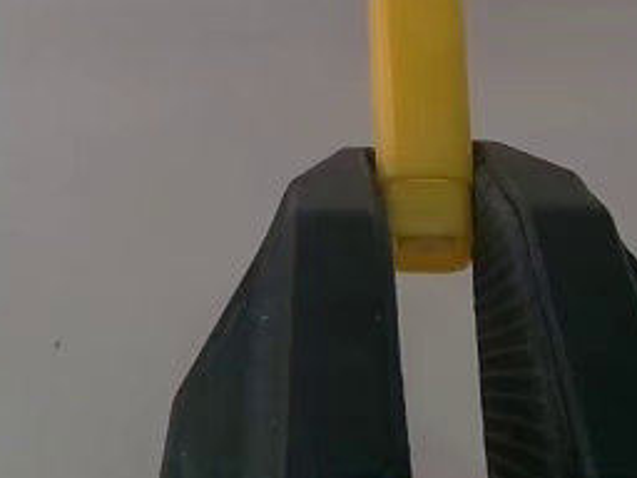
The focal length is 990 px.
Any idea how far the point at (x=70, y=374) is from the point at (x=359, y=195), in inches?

My estimate is 4.2 inches.

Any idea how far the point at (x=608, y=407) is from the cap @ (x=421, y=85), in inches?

My estimate is 1.7 inches.

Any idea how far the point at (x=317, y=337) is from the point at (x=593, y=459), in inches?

My estimate is 0.8 inches.

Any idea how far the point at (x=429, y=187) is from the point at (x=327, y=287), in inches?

My estimate is 1.0 inches.

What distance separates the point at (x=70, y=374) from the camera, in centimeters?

About 17.7 centimeters.

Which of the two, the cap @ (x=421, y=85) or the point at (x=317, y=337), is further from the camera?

Farther: the cap @ (x=421, y=85)

